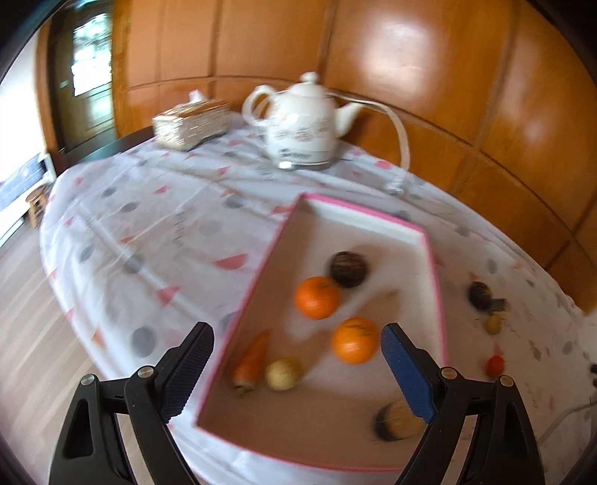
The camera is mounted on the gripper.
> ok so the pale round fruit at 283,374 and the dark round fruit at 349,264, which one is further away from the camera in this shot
dark round fruit
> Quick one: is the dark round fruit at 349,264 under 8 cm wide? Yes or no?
Yes.
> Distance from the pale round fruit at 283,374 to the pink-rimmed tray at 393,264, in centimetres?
20.1
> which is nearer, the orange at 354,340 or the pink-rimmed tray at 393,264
orange
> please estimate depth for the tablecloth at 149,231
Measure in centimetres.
26.8
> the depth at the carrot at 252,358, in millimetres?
165
